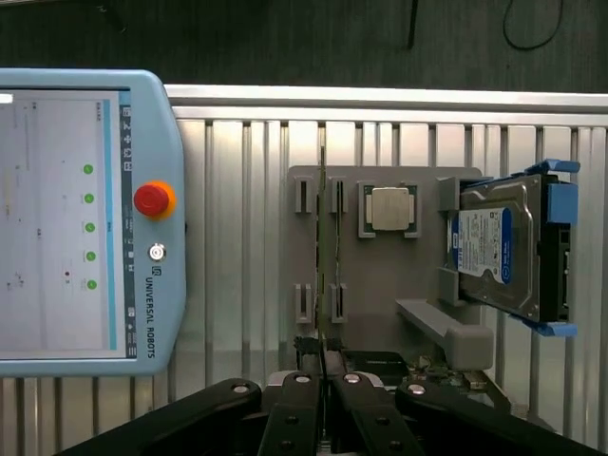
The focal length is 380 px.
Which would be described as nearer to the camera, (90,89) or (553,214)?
(553,214)

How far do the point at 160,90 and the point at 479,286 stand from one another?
345 millimetres

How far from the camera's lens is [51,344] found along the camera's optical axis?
14.36 inches

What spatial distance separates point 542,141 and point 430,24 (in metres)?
1.059

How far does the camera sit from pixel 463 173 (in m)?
0.396

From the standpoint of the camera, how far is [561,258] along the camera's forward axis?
0.823ft

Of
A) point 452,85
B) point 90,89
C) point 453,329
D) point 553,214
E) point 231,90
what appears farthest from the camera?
point 452,85

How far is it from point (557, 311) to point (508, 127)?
23.5 centimetres

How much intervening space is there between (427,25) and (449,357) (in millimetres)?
1312

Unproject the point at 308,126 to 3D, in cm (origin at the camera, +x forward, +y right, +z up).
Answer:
(39.8, 0.5, 11.2)

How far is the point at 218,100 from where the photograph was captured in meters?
0.394

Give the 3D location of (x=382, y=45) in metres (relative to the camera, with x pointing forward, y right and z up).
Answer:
(1.252, 0.267, 0.631)

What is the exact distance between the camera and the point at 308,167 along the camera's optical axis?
392mm

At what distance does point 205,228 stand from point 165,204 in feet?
0.205

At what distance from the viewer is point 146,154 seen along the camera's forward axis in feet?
1.154

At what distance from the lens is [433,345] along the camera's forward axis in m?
0.398

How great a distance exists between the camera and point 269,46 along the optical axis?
1.233 meters

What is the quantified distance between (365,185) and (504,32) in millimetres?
1267

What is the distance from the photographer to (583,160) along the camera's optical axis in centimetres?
41.0

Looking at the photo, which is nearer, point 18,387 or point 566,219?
point 566,219

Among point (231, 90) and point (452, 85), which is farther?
point (452, 85)

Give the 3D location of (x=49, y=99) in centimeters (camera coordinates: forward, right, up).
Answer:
(35.0, -24.0, 12.6)

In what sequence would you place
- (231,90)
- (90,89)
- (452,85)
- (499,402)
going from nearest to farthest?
(499,402) → (90,89) → (231,90) → (452,85)
